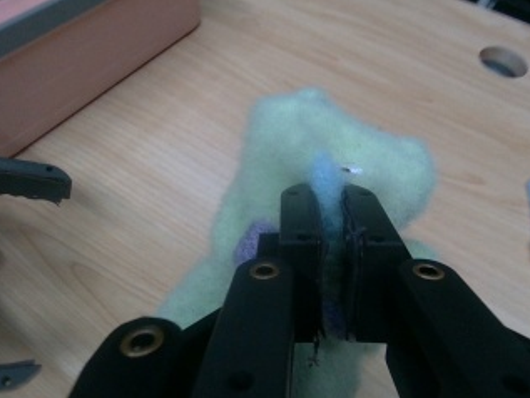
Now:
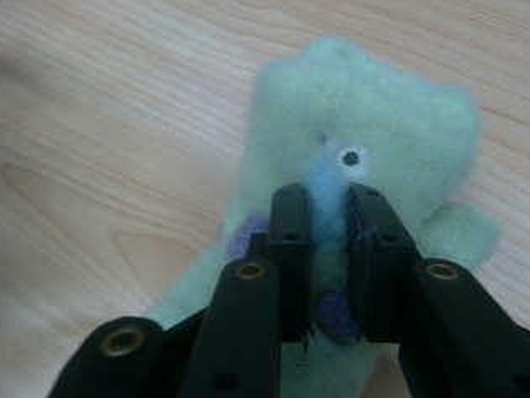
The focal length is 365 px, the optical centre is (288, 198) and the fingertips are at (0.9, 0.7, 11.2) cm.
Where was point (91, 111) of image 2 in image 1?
[133, 230]
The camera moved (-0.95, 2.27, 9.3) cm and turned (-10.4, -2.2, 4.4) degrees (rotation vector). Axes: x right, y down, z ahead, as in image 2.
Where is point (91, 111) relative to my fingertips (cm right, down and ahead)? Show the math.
Same point in image 1: (133, 230)
Lens distortion: small
Without the rotation = (133, 230) rotated by (10.4, 2.2, -4.4) degrees = (150, 175)
Disparity in y = 175 - 111 = 64 px
Pixels from centre = 175 - 198 = -23 px
Depth = (focal length · move down - pixels from centre · move ahead) / disparity = (365 · 2.27 - (-23) · 9.3) / 64 = (828.55 - (-213.9)) / 64 = 1042.45 / 64 = 16.3 cm
Right of the camera = (x - centre x) · depth / focal length = (91 - 288) · 16.3 / 365 = -8.8 cm
Down from the camera = (y - centre y) · depth / focal length = (111 - 198) · 16.3 / 365 = -3.9 cm
From the fingertips = (right, down, depth) - fingertips = (-8.8, -3.9, 16.3) - (0.9, 0.7, 11.2) = (-9.7, -4.6, 5.1) cm
Would the fingertips close on that exact spot? no
